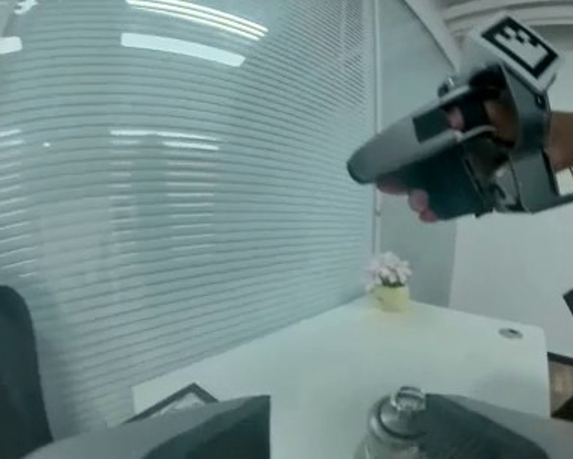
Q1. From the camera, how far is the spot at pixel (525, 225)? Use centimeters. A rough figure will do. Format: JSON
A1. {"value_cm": 98}

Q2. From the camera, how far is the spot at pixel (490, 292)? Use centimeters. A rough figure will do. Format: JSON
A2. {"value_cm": 112}

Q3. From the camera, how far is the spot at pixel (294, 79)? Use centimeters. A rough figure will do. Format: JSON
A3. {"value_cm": 63}

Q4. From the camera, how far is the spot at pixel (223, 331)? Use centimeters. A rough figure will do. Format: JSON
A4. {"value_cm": 51}

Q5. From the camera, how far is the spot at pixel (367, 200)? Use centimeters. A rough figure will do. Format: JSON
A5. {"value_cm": 81}

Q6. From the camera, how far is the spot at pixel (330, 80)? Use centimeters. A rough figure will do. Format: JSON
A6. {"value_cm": 70}

